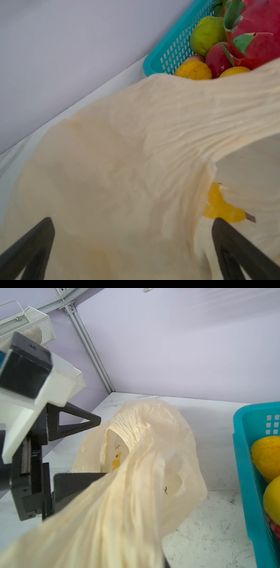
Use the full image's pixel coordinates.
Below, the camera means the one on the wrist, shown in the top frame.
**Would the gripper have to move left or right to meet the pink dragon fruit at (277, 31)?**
right

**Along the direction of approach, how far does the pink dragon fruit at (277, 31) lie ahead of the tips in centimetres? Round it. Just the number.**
14

